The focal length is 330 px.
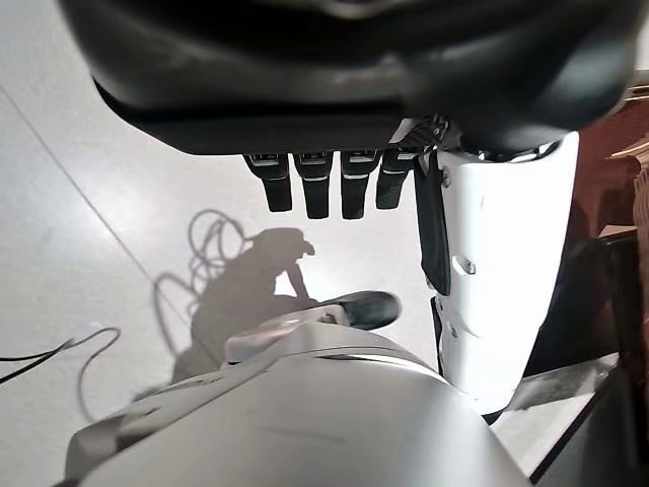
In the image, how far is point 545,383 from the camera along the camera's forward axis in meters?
0.670

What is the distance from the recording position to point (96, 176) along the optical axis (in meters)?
0.661

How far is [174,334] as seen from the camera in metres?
0.633

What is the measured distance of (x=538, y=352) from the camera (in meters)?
0.641

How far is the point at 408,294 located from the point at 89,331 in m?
0.626

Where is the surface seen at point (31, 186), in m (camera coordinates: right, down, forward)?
(-0.610, -0.107, 0.658)

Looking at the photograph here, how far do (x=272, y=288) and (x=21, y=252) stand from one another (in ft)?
1.661

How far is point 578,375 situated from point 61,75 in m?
1.257

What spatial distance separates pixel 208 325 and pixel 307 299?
199 mm

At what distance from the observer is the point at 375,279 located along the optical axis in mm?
640

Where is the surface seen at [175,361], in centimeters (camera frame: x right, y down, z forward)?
(-30.2, 23.8, 62.8)

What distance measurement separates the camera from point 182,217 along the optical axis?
2.141 ft

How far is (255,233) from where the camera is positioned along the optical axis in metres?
0.651

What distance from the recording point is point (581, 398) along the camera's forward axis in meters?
0.671

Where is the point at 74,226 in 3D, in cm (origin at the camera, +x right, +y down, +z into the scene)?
(-51.6, -2.4, 65.1)

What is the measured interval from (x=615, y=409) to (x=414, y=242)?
53.3 centimetres

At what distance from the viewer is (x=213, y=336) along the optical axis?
633 millimetres

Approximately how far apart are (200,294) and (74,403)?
12.30 inches
